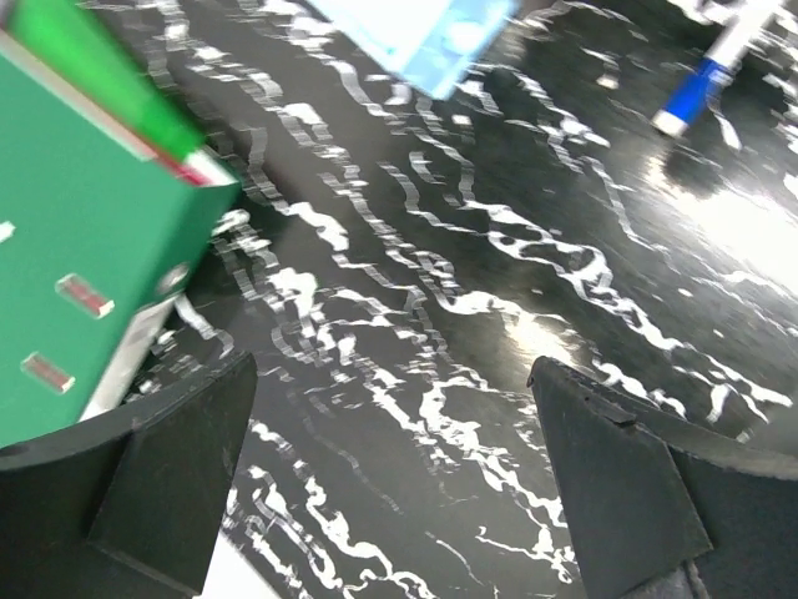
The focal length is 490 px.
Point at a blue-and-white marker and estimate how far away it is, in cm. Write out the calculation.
Pixel: (713, 75)
Opposite edges: (707, 54), (732, 74)
Size in pixels = sqrt((732 - 707)**2 + (74 - 54)**2) = 32 px
Physical size ~ 1.8 cm
Distance from the camera = focal length * physical size / size in pixels = 490 * 1.8 / 32 = 27.6 cm
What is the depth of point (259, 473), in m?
0.42
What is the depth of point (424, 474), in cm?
36.4
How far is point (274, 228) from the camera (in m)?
0.39
